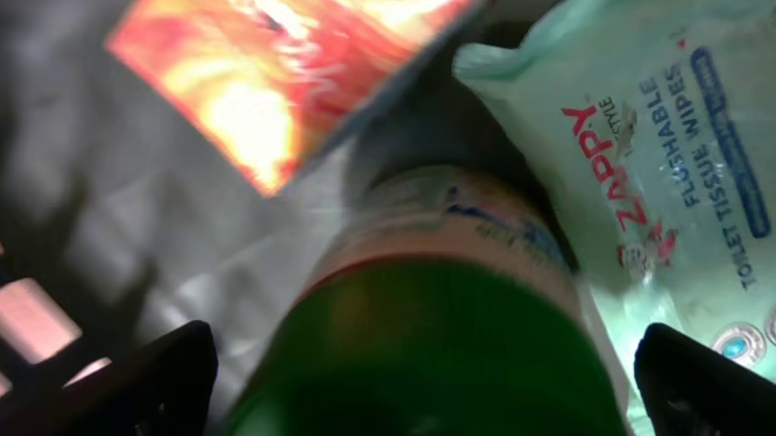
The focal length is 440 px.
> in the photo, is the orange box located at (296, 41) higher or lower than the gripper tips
higher
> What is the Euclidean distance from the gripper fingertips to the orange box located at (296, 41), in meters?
0.071
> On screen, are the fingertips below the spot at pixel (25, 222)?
yes
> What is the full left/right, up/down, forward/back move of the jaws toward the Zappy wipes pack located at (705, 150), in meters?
right: 0.066, up: 0.036, forward: 0.024
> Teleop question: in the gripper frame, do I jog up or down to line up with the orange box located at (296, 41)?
up
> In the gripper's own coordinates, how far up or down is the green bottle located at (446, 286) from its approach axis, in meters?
up: 0.030
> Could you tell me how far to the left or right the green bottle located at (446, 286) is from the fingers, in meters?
right: 0.005
